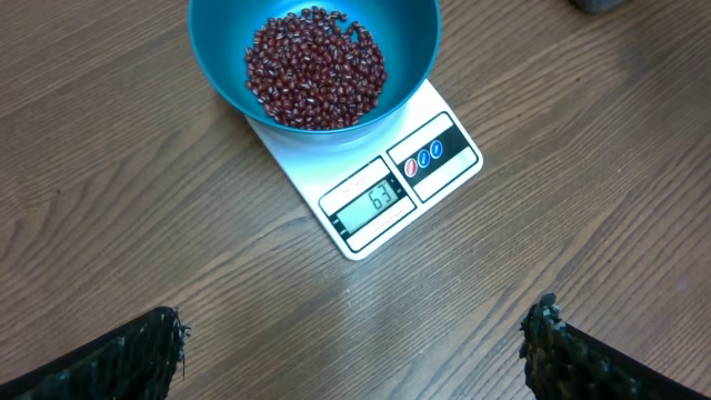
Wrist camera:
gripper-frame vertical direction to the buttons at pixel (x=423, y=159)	down
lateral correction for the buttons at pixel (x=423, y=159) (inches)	2.3 right
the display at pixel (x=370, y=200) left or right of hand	right
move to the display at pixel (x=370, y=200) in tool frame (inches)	0.5 right, 2.4 down, 8.0 forward
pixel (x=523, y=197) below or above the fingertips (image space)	above
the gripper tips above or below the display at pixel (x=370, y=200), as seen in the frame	below
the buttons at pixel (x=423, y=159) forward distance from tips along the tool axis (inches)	9.0
